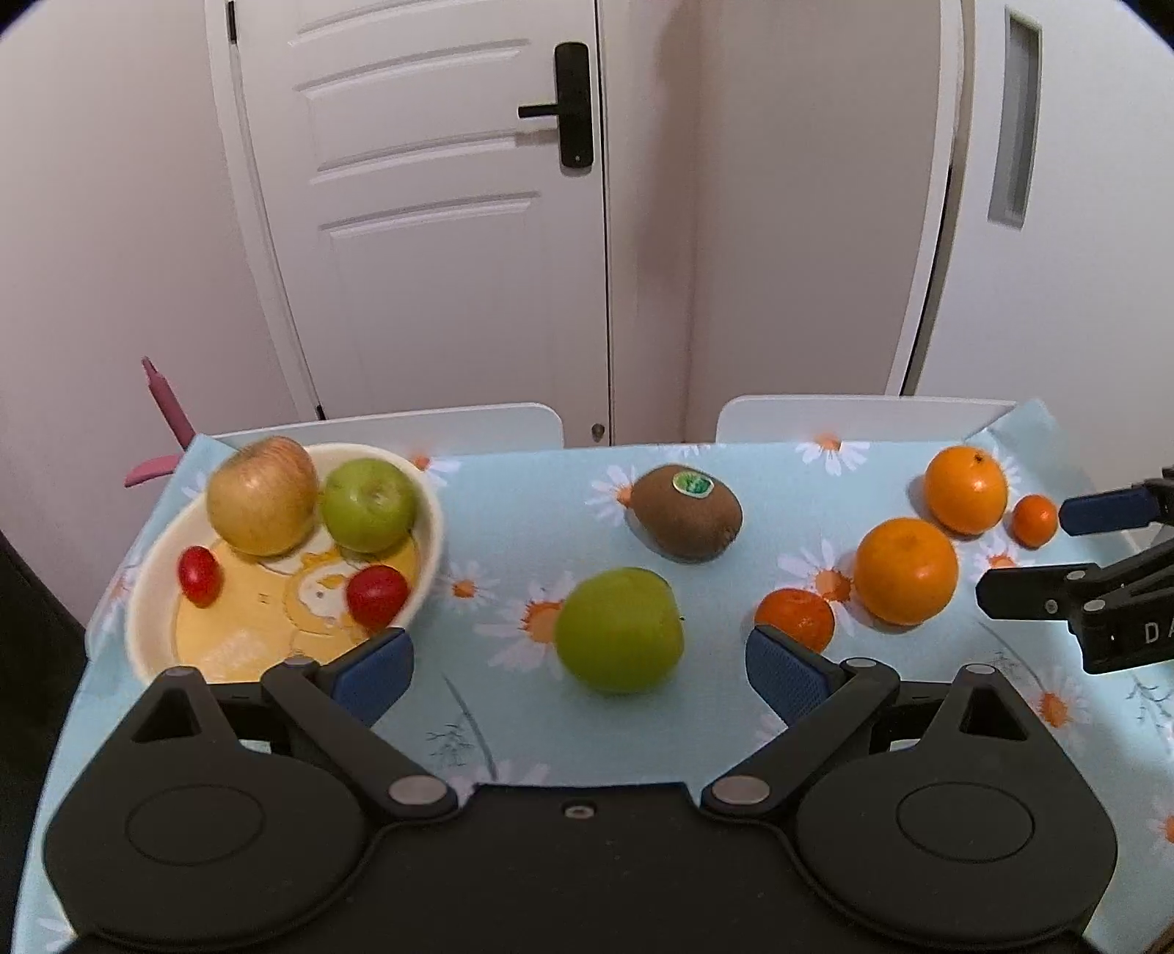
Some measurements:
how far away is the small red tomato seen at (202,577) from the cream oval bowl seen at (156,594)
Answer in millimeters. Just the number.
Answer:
38
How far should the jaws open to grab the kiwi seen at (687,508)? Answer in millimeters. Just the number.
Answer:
48
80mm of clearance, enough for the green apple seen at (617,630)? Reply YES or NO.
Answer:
YES
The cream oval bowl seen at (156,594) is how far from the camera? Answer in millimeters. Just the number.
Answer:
255
